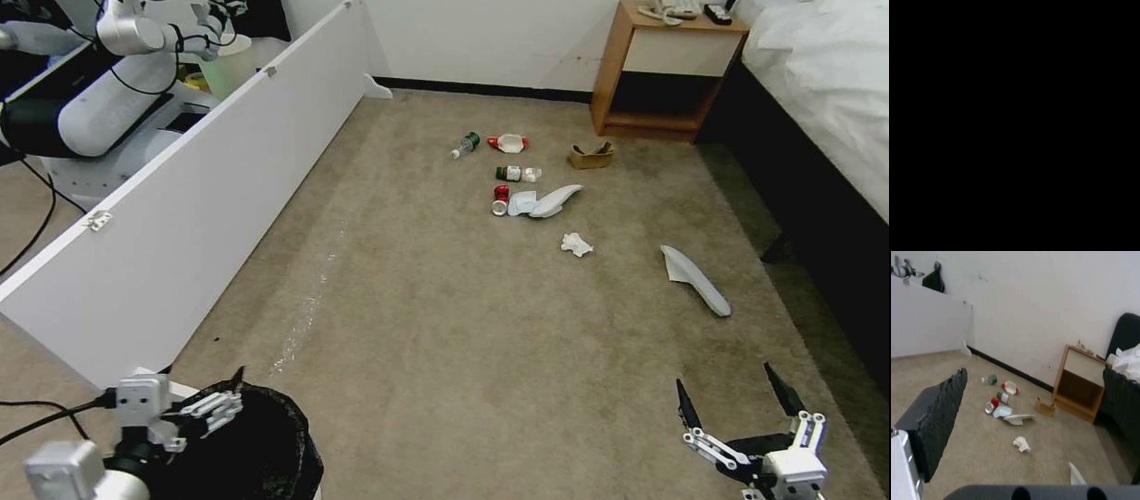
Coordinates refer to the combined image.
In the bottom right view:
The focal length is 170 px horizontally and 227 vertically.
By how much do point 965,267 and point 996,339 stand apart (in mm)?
703

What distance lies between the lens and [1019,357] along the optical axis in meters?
1.908

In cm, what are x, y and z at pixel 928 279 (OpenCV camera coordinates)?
(-100.6, -83.5, 198.9)

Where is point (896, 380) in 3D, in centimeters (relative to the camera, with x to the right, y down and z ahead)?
(-70.4, 2.1, 101.6)

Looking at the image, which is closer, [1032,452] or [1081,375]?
[1032,452]

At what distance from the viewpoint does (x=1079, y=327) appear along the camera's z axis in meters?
1.717

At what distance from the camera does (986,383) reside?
145.1cm

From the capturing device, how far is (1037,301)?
5.870 feet

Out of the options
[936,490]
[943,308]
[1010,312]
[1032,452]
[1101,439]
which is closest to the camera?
[936,490]

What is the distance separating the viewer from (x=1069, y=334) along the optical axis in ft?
5.745

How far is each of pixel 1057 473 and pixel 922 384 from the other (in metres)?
0.897

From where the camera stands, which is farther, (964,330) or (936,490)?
(964,330)

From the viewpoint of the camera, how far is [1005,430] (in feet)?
3.217

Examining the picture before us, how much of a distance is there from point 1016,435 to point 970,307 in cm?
134.9

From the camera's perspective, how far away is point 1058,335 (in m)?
1.779

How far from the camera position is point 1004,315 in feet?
6.216

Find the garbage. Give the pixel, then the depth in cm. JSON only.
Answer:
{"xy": [1003, 411], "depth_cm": 108.7}

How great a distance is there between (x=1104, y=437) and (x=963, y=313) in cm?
162.8
